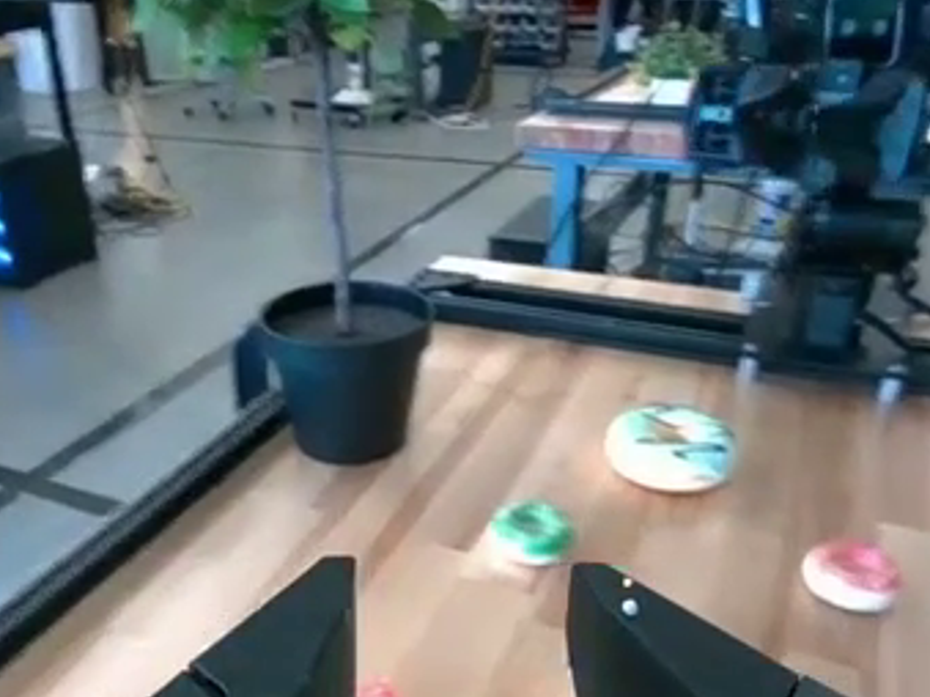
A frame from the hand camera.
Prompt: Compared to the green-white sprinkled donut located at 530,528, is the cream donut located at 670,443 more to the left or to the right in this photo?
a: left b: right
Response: b

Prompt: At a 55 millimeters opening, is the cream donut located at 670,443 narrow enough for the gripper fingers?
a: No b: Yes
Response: a

